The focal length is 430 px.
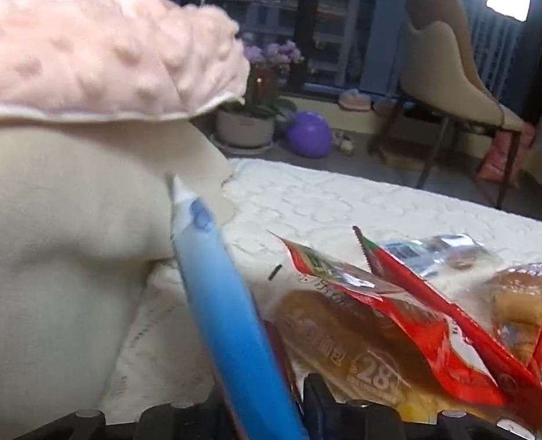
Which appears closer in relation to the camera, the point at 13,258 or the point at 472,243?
the point at 13,258

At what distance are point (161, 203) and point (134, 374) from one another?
0.297ft

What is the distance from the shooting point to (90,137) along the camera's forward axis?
0.164m

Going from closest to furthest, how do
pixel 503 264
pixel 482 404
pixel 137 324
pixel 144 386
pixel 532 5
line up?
1. pixel 482 404
2. pixel 144 386
3. pixel 137 324
4. pixel 503 264
5. pixel 532 5

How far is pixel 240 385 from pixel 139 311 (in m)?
0.151

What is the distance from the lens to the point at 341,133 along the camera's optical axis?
81.72 inches

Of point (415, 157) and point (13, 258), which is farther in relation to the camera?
point (415, 157)

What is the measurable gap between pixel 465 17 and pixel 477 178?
2.941 ft

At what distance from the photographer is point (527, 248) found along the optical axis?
37.4 cm

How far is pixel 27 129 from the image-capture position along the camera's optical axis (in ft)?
0.436

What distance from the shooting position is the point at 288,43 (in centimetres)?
176.0

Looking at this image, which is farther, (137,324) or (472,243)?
(472,243)

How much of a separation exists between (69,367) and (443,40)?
5.308 ft

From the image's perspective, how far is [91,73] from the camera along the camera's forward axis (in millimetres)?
150

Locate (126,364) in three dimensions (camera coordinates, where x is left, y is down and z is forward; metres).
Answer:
(0.073, 0.071, 0.202)

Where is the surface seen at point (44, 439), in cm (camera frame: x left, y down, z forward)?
(4.8, 4.4, 7.4)

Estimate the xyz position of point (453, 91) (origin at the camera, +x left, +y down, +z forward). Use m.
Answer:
(-0.672, -0.495, 1.482)

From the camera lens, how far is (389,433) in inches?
3.23

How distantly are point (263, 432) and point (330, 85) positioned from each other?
2195 mm

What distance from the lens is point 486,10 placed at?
1912 mm

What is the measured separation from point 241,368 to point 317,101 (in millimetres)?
2038

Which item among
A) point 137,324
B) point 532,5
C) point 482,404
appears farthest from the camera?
point 532,5

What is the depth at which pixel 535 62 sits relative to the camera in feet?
6.472
